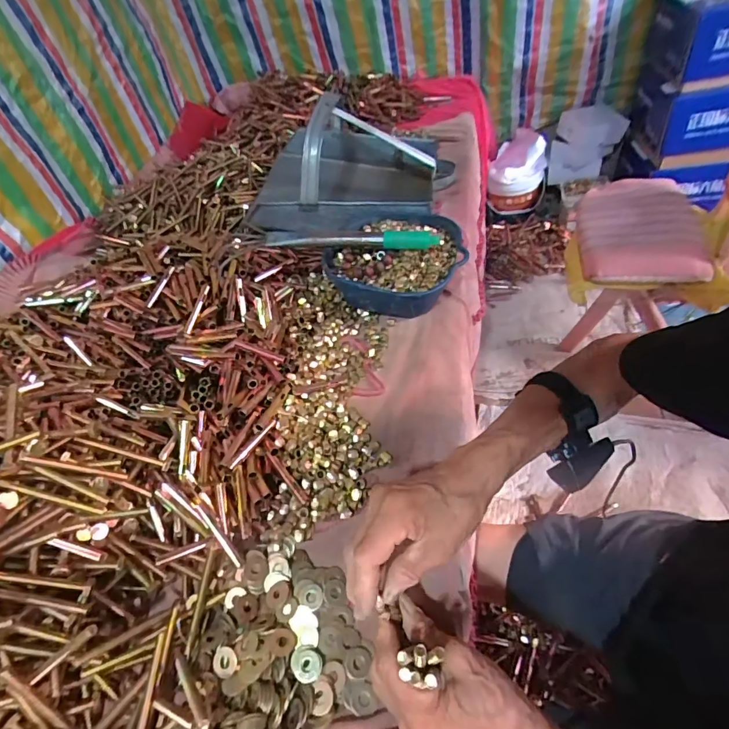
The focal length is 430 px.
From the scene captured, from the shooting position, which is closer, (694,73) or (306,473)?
(306,473)

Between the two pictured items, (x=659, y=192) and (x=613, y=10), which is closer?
(x=659, y=192)

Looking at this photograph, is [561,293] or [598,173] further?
[598,173]

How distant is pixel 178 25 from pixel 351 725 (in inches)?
69.04

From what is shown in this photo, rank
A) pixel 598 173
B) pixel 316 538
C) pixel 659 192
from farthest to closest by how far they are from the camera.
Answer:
pixel 598 173, pixel 659 192, pixel 316 538

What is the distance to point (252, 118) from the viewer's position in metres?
1.230

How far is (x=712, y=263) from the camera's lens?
904 millimetres

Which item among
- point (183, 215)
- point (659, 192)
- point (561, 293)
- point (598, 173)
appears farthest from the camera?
point (598, 173)

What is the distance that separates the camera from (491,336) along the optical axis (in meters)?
1.282

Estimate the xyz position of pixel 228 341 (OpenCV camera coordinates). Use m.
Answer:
(-0.209, -0.035, 0.661)

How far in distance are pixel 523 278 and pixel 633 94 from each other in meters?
0.887

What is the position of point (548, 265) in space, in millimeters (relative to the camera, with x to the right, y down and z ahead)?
(618, -332, 1450)

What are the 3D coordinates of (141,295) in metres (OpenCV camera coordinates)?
(-0.367, -0.114, 0.711)

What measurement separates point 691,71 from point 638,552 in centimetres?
142.7

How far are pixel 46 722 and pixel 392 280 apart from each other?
61.9 centimetres

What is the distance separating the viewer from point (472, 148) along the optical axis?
1.199 metres

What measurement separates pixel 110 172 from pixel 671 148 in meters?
1.641

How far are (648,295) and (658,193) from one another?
350 millimetres

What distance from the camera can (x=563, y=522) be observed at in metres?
0.591

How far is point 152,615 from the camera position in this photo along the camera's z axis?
18.11 inches

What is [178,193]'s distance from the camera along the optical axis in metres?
1.021

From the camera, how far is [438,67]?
5.307 ft

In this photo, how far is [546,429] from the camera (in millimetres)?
393
